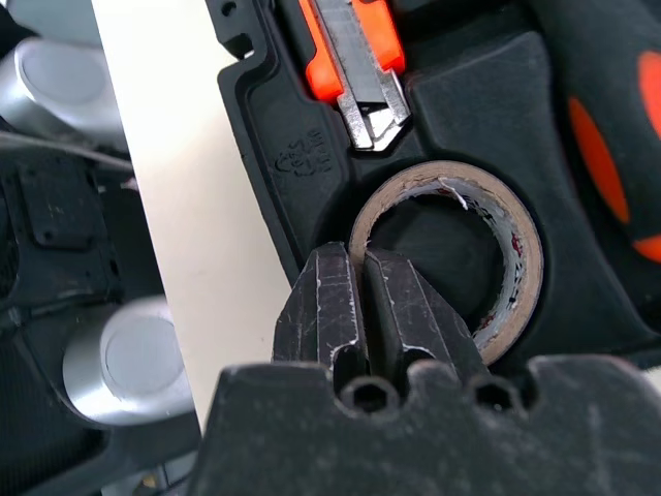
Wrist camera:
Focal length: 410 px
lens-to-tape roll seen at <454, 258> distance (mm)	113
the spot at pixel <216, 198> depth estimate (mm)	143
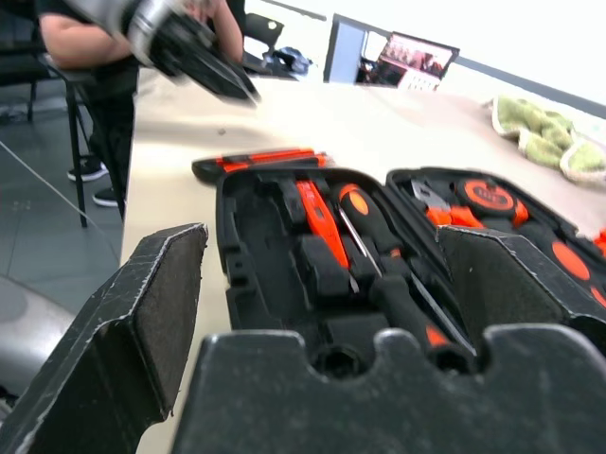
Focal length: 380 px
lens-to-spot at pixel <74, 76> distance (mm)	863
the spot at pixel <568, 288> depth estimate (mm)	61
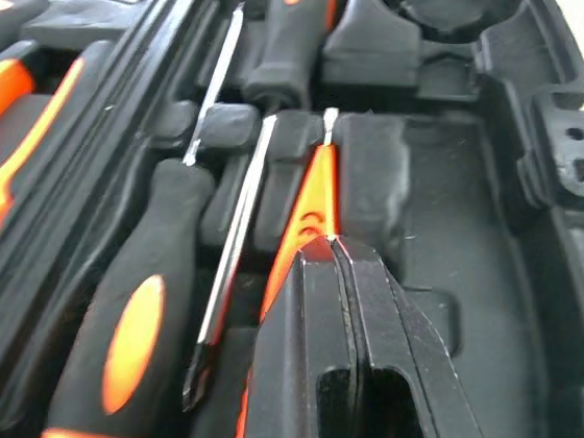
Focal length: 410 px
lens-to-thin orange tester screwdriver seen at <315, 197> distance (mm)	113
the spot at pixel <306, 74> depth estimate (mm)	138
